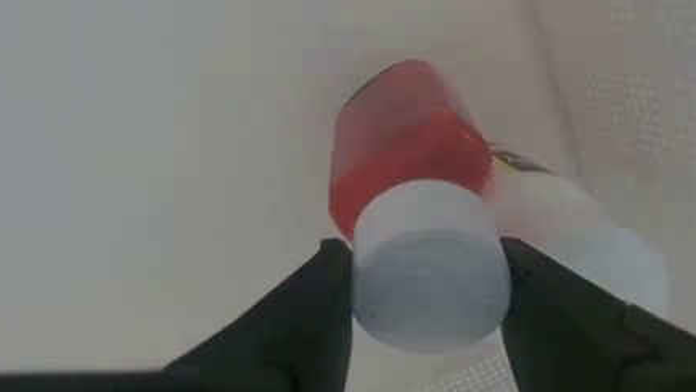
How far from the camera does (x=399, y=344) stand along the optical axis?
0.096 metres

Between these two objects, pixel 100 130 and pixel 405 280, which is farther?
pixel 100 130

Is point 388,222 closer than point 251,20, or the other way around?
point 388,222

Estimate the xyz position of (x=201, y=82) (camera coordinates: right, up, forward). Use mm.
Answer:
(-51, 40, 187)

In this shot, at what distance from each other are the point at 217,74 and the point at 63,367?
0.435 ft

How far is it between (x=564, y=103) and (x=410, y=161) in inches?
3.72

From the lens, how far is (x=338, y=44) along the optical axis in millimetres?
186

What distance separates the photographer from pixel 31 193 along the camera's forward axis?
0.194m

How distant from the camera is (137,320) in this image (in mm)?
211

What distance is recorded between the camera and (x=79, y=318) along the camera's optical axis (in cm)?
20.9

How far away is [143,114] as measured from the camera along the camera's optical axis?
0.189 meters

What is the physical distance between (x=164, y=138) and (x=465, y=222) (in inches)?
5.31

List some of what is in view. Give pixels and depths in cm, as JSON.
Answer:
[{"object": "red bottle", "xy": [410, 200], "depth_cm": 9.8}]

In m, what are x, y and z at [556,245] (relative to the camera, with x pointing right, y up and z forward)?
(0.048, -0.011, 0.119)

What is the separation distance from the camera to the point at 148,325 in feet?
0.696

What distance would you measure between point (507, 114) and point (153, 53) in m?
0.130

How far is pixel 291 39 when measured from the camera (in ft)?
0.604

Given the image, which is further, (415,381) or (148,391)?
(415,381)
